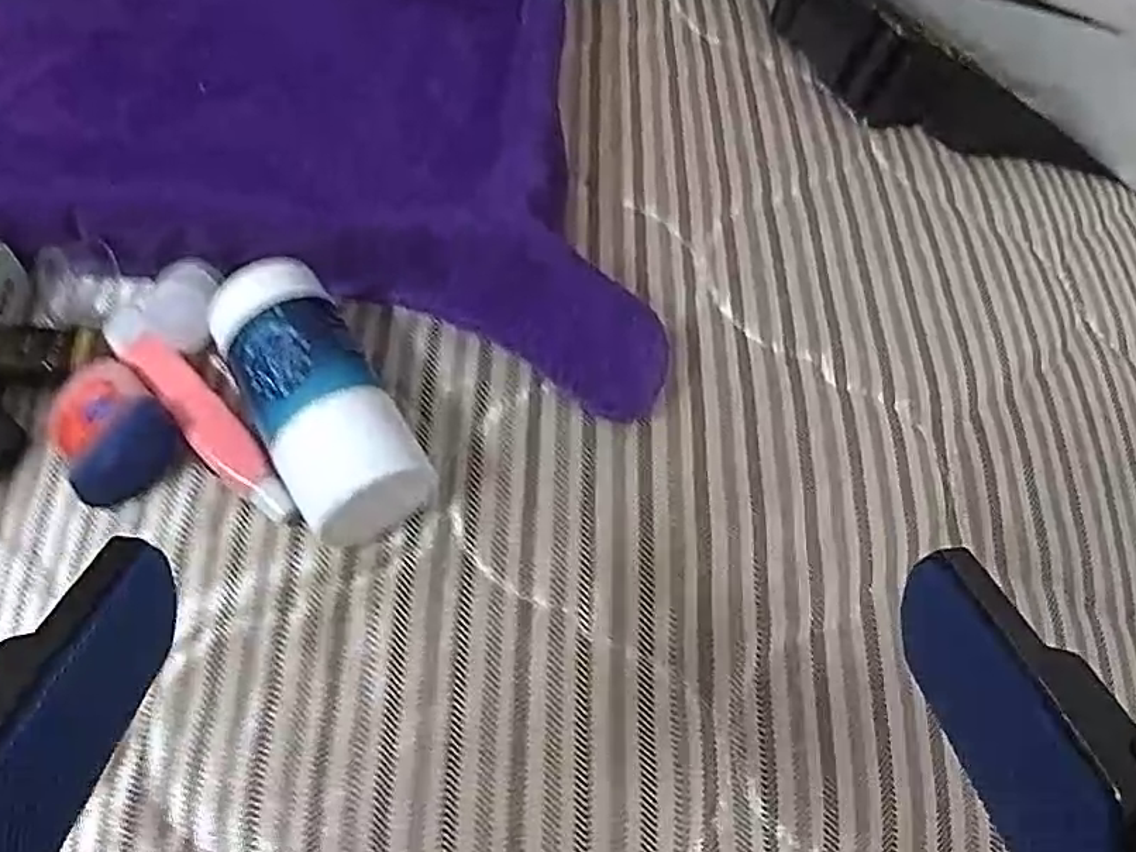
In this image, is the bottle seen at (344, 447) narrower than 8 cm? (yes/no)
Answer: Yes.
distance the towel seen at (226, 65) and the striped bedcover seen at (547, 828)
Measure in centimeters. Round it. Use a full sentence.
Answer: The 3D distance between the towel seen at (226, 65) and the striped bedcover seen at (547, 828) comes to 30 cm.
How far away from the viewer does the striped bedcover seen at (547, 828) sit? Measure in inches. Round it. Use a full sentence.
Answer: From the viewpoint of this photo, the striped bedcover seen at (547, 828) is 7 in away.
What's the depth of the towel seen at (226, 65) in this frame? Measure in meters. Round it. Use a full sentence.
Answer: In camera coordinates, the towel seen at (226, 65) has a depth of 0.33 m.
